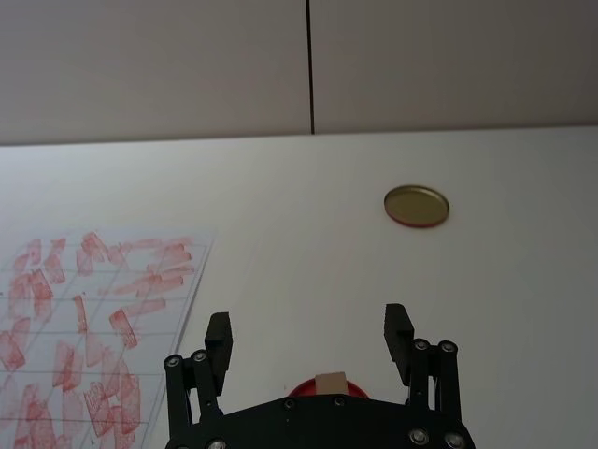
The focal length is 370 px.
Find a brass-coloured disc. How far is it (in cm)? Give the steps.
Pixel: (416, 206)
Edge pixels: (384, 206), (448, 206)
Apparent size = 448 - 384 = 64 px
Physical size: about 7.0 cm
Depth = focal length * physical size / apparent size = 370 * 7.0 / 64 = 40.5 cm
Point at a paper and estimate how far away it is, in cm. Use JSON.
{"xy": [96, 301], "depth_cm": 33.2}
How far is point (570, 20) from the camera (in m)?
0.434
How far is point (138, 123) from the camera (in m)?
0.525
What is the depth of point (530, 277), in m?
0.338
